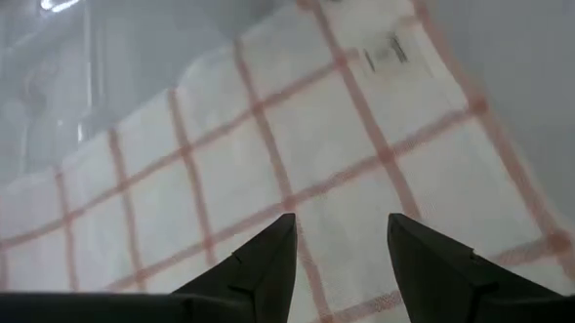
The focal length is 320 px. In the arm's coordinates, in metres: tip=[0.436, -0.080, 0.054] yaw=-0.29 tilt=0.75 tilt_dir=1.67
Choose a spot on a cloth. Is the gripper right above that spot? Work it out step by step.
Cloth: pixel (287, 131)
Going straight down, the gripper lands at: (370, 250)
Error right in the image ≈ -0.045 m
Error up in the image ≈ 0.069 m
Image right, in the arm's axes = (cos(yaw), sin(yaw)) = (cos(-0.29), sin(-0.29)) = (0.958, -0.286)
Image up, in the arm's axes = (-sin(yaw), cos(yaw)) = (0.286, 0.958)
Move = error right * image right + error up * image up = -0.045 * (0.958, -0.286) + 0.069 * (0.286, 0.958) = (-0.023, 0.079) m
Goal = tip + move = (0.436, -0.080) + (-0.023, 0.079) = (0.413, -0.001) m
Length of the move = sqrt((-0.023)^2 + 0.079^2) = 0.082 m
Lined up (within 0.02 m)? 0.082 >= 0.02, so no
